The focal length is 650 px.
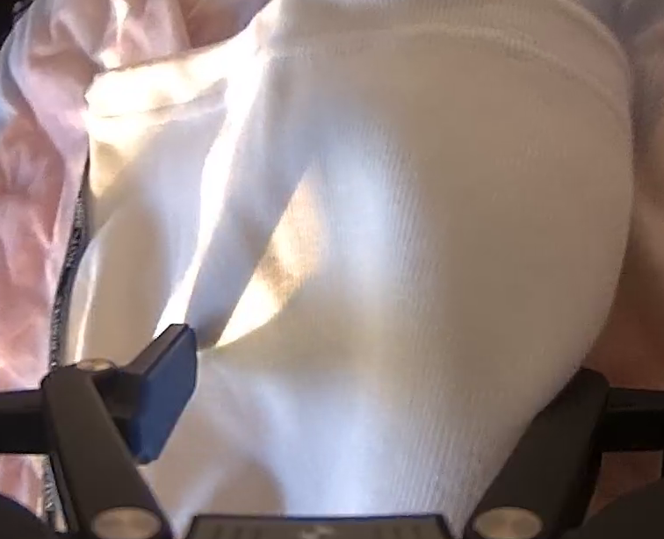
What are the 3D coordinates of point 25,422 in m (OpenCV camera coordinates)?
(-0.046, 0.025, 0.091)

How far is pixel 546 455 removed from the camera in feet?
0.25

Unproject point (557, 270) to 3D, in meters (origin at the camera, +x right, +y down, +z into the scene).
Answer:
(0.036, 0.001, 0.100)

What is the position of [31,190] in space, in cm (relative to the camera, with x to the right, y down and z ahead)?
(-20.5, -5.0, 41.3)

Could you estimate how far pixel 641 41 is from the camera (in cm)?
14.6

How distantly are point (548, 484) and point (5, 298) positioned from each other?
1.358 ft

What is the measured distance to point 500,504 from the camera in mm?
66

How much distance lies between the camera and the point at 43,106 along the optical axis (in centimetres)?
41.2

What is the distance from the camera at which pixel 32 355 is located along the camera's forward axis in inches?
14.87

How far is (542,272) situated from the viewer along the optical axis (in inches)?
3.93

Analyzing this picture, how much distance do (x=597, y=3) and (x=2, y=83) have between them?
46.8 cm

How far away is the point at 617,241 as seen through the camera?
104 mm

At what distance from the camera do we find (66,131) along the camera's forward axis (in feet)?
1.27

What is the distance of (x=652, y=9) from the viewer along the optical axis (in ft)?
0.47
